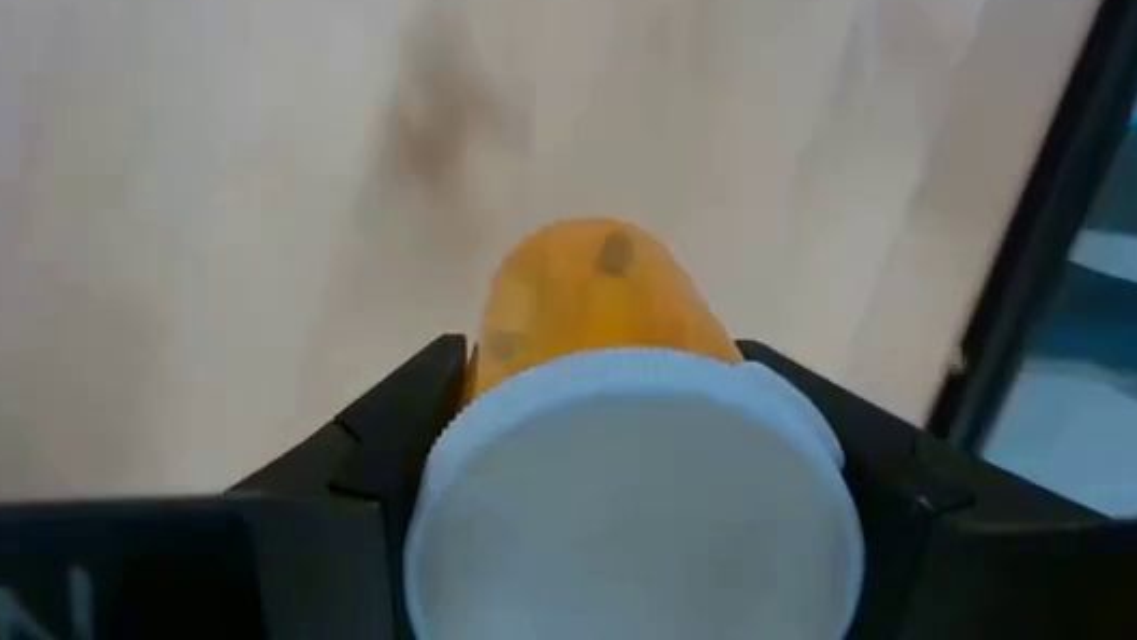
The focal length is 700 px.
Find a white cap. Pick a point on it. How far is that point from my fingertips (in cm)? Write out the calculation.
Where the fingertips would meet: pixel (606, 380), depth: about 11.0 cm
White cap: pixel (634, 513), depth: about 6.0 cm
Ahead = object depth - fingertip depth = 6.0 - 11.0 = -5.0 cm
Right of the fingertips: about -0.2 cm
Down from the fingertips: about 0.3 cm
Straight-line distance = sqrt(ahead^2 + right^2 + down^2) = sqrt((-5.0)^2 + (-0.2)^2 + 0.3^2) = 5.0 cm
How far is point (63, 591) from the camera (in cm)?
3.5
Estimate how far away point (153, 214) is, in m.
0.214
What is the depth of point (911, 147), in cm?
25.5
